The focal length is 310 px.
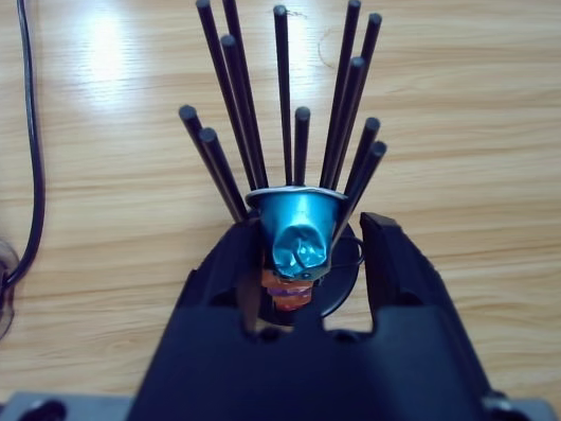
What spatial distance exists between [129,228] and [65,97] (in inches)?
6.01

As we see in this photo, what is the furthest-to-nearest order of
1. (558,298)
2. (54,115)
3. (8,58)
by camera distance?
1. (8,58)
2. (54,115)
3. (558,298)

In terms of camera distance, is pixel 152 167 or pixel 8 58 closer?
pixel 152 167

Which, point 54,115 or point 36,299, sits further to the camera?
point 54,115

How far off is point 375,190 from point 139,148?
21.7 cm

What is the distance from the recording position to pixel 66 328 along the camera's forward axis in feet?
0.80

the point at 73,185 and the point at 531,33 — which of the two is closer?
the point at 73,185

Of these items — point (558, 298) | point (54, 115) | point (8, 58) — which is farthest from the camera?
point (8, 58)

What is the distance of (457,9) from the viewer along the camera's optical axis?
36.8cm

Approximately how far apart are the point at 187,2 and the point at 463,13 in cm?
31.4

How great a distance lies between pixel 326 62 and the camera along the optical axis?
0.34 meters

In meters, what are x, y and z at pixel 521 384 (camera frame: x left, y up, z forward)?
(-0.188, -0.135, 0.219)

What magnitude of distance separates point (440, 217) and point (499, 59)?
0.21 meters

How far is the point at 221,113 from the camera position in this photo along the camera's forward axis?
31.4 cm

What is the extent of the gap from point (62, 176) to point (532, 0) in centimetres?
56.1

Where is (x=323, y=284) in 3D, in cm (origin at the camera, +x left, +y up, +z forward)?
(-3.4, -5.9, 24.5)

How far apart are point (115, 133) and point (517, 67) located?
422 mm

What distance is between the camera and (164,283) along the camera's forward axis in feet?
0.83

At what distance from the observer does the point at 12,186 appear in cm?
28.7

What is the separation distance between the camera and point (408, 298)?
2.63 inches

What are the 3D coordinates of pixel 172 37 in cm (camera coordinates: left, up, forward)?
(11.1, 17.7, 34.8)

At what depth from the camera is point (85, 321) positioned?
0.24m

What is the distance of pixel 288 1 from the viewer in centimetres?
37.0
